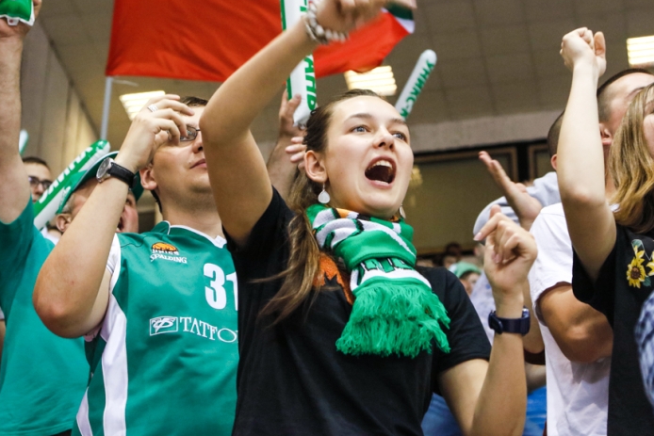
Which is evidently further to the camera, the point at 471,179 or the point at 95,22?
the point at 471,179

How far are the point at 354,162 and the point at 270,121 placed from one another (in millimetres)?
7903

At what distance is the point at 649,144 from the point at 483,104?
7918mm

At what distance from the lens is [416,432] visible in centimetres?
167

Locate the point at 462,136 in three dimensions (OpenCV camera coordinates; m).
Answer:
(1.47, -0.89, 10.20)

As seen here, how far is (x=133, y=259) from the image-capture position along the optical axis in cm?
207

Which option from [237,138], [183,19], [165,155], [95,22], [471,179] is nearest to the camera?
[237,138]

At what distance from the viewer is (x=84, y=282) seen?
6.02 feet

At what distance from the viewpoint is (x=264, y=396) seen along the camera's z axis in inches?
64.7

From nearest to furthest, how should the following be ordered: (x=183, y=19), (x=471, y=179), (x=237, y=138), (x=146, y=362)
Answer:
(x=237, y=138), (x=146, y=362), (x=183, y=19), (x=471, y=179)

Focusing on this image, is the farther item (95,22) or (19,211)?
(95,22)

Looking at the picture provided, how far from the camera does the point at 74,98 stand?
9.39 meters

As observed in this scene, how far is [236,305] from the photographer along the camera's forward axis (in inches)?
83.4

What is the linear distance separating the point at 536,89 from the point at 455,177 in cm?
129

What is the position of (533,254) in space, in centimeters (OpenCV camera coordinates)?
(37, 7, 169)

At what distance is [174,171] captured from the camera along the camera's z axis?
7.60 feet

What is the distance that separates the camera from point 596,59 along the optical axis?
2.03 m

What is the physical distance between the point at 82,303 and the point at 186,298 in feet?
0.84

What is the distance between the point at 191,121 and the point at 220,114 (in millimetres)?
748

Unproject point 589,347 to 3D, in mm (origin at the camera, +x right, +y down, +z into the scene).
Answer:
(555, 273, 1994)

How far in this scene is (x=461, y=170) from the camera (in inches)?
402

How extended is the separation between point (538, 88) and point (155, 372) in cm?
818

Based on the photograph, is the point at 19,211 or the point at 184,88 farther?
the point at 184,88
